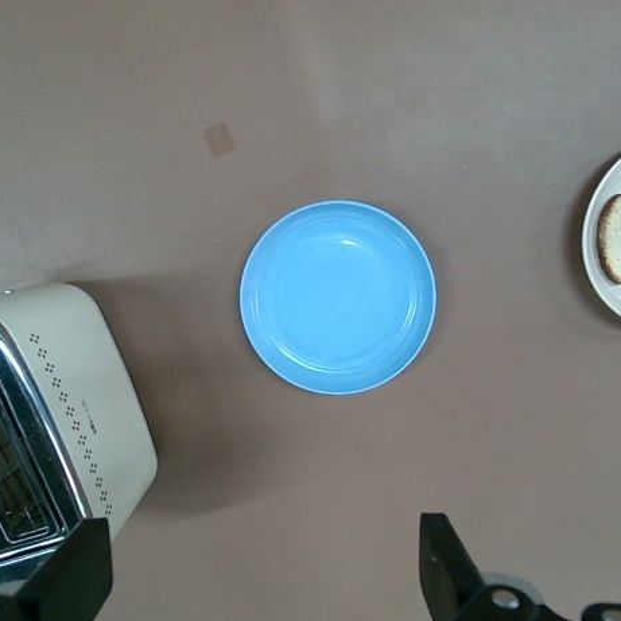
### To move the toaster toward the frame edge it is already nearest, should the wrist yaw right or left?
Right

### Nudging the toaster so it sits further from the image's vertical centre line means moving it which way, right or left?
Left

